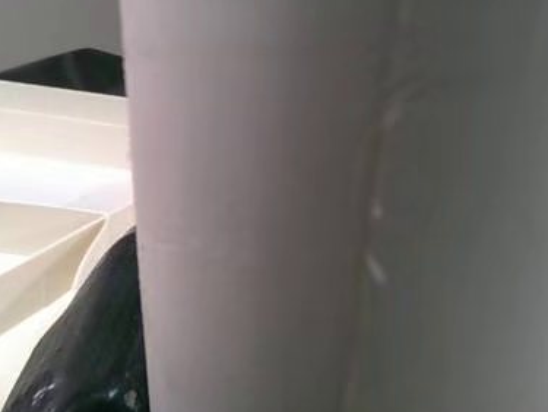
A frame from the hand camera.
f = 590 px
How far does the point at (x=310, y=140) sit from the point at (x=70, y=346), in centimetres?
3.4 centimetres
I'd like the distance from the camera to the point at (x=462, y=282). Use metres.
0.054 metres
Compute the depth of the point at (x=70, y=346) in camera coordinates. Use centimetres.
6.2 centimetres
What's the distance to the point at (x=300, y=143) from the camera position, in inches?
1.9 inches
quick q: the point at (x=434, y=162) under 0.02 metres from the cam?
No
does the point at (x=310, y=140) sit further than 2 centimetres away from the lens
Yes
